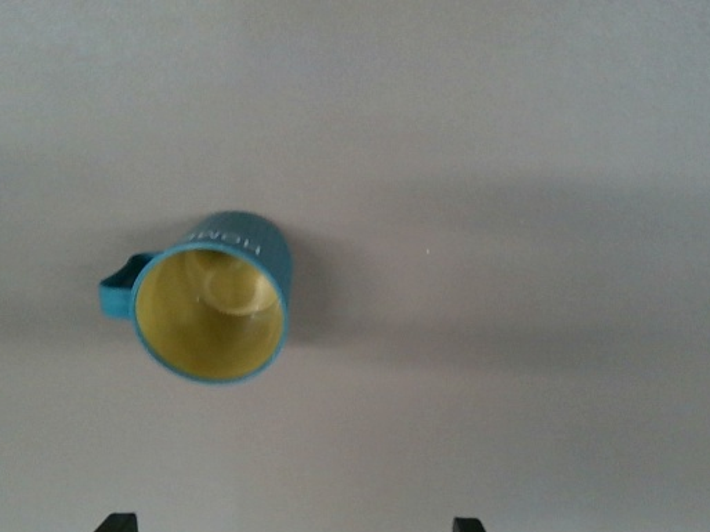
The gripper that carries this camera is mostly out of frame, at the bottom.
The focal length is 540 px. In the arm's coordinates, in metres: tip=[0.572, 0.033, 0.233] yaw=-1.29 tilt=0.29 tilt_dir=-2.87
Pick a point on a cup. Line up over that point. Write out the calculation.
Cup: pixel (203, 300)
Going straight down, the gripper lands at: (315, 288)
Offset right in the image ≈ -0.080 m
Offset up in the image ≈ -0.007 m
Image right, in the arm's axes = (cos(yaw), sin(yaw)) = (cos(-1.29), sin(-1.29)) = (0.277, -0.961)
Image up, in the arm's axes = (-sin(yaw), cos(yaw)) = (0.961, 0.277)
Move = offset right × image right + offset up × image up = -0.080 × (0.277, -0.961) + (-0.007) × (0.961, 0.277) = (-0.029, 0.075) m
New position = tip + move = (0.572, 0.033) + (-0.029, 0.075) = (0.543, 0.108) m
Distance to move = √((-0.029)² + 0.075²) = 0.080 m
Lined up to begin with (within 0.02 m)? 0.080 ≥ 0.02, so no
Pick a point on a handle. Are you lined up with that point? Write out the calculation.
Handle: pixel (115, 289)
Going straight down, the gripper lands at: (315, 288)
Offset right in the image ≈ -0.107 m
Offset up in the image ≈ 0.029 m
Image right, in the arm's axes = (cos(yaw), sin(yaw)) = (cos(-1.29), sin(-1.29)) = (0.277, -0.961)
Image up, in the arm's axes = (-sin(yaw), cos(yaw)) = (0.961, 0.277)
Move = offset right × image right + offset up × image up = -0.107 × (0.277, -0.961) + 0.029 × (0.961, 0.277) = (-0.002, 0.111) m
New position = tip + move = (0.572, 0.033) + (-0.002, 0.111) = (0.570, 0.144) m
Distance to move = √((-0.002)² + 0.111²) = 0.111 m
Lined up (within 0.02 m)? 0.111 ≥ 0.02, so no
